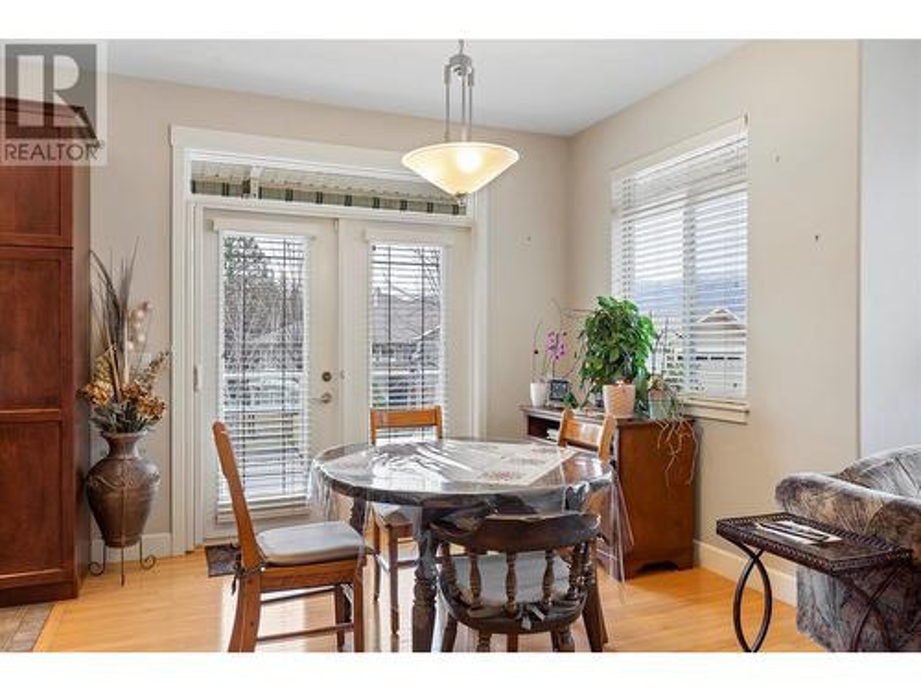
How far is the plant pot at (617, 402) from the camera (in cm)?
353.1
